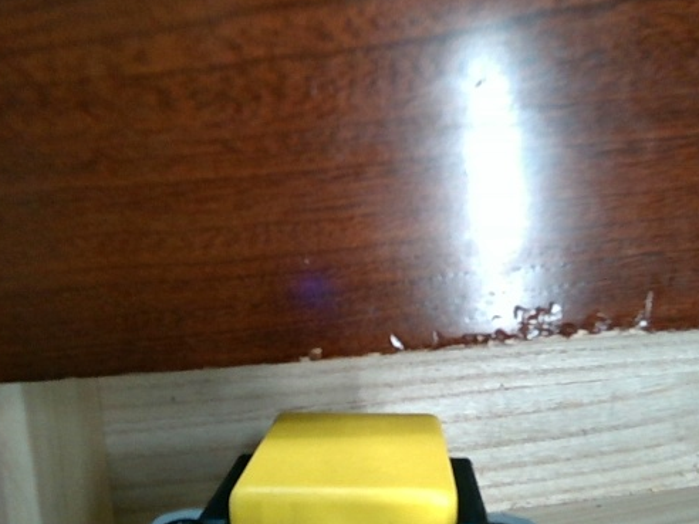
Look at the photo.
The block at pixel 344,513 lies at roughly 115 mm from the camera.
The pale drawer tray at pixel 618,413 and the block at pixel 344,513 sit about 172 mm from each other.
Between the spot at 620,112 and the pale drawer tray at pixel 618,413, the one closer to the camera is the spot at 620,112.
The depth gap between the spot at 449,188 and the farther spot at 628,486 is 92 mm.
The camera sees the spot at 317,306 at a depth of 142 mm.
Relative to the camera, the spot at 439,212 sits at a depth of 144 mm.
